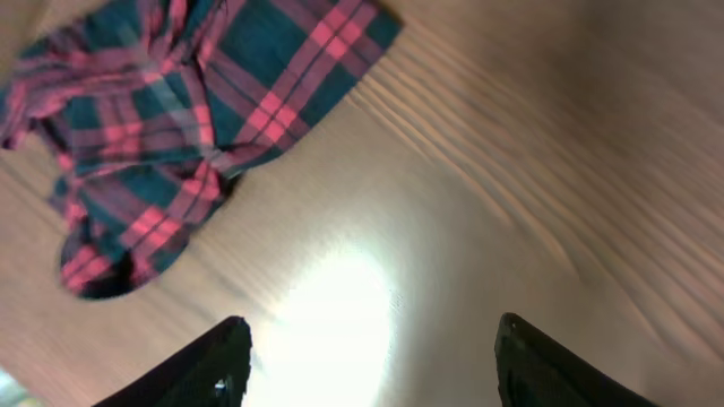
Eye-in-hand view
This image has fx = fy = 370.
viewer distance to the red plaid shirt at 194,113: 298 mm
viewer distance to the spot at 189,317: 341 mm
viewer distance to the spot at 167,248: 324 mm
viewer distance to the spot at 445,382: 302 mm
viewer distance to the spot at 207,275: 333 mm
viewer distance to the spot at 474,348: 295 mm
